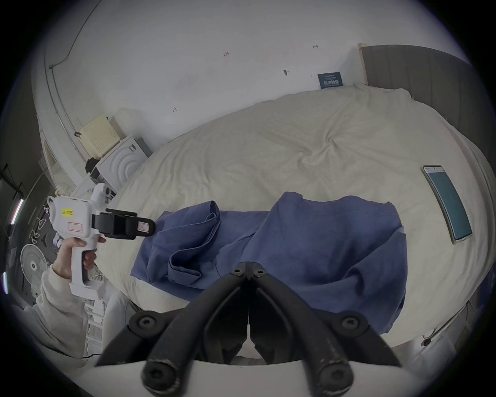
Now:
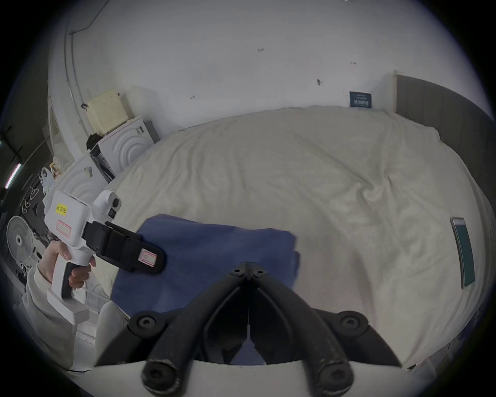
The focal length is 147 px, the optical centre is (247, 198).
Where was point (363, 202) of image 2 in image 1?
[302, 168]
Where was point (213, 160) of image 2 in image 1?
[189, 162]
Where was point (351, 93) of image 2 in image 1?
[319, 76]
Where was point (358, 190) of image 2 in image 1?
[299, 159]
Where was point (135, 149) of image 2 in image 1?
[131, 165]
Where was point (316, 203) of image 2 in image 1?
[258, 177]
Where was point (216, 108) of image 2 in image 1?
[197, 116]
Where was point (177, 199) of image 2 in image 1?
[162, 197]
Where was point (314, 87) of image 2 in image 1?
[282, 78]
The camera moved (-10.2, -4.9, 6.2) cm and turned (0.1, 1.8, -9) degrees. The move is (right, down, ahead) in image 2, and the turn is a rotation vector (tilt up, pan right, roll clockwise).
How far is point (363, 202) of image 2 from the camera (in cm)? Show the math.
Same point in image 1: (302, 168)
Lens distortion: too large to triangulate
Depth: about 21.2 cm
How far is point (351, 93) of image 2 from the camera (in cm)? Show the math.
Same point in image 1: (319, 76)
Lens distortion: too large to triangulate
Depth: about 65.8 cm
